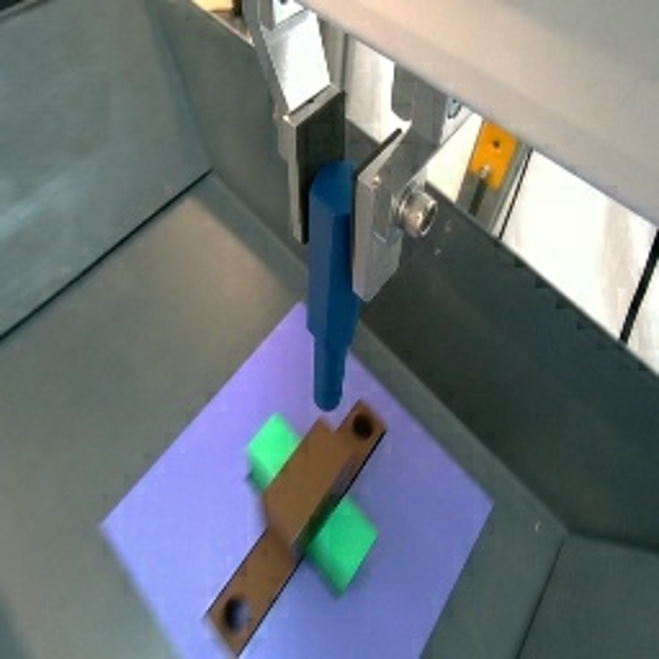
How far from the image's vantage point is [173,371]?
436 mm

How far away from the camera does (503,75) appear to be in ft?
0.210

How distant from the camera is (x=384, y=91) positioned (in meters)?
0.504

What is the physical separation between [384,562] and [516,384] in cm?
17.5

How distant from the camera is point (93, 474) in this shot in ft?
1.265

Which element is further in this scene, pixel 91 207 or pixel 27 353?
pixel 91 207

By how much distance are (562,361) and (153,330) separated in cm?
41.3

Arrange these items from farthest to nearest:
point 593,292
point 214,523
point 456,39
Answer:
1. point 593,292
2. point 214,523
3. point 456,39

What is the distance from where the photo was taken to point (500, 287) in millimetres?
353

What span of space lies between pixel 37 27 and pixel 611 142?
58.1 centimetres

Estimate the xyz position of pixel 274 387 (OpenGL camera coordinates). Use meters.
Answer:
(-0.045, -0.041, -0.375)

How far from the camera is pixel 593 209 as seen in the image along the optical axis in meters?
0.400

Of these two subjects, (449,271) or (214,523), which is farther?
(449,271)

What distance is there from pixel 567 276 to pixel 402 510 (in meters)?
0.251

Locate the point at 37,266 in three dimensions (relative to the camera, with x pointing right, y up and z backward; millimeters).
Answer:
(-323, 53, -451)

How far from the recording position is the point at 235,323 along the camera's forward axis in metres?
0.465

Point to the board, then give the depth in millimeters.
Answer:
(299,513), 253 millimeters

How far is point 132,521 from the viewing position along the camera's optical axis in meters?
0.320
